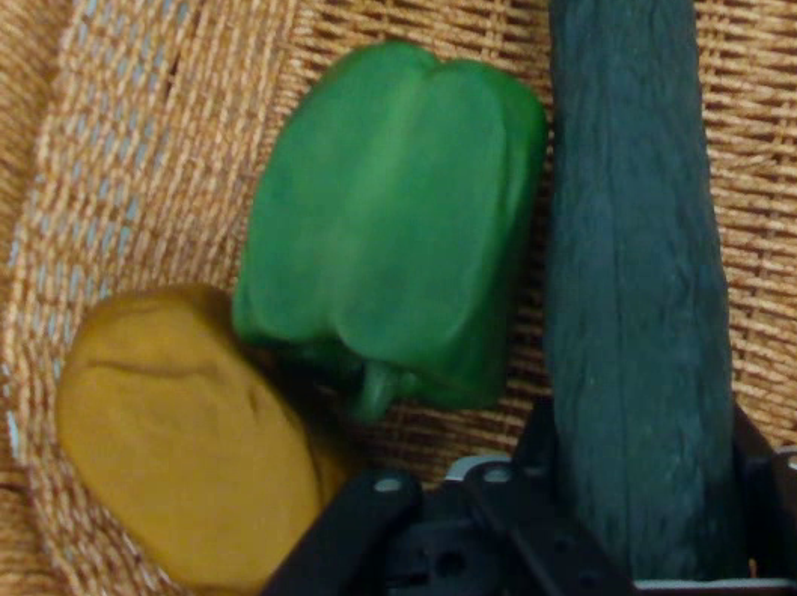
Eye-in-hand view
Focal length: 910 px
Q1. Suppose a robot drags the cucumber a little to the right. Relative to the image, is that away from the centre or toward the centre?
A1. away from the centre

Q2. If the green pepper located at <396, 193> were nudged slightly to the right in the image, would the gap between it and the cucumber in the photo shrink?
A2. yes

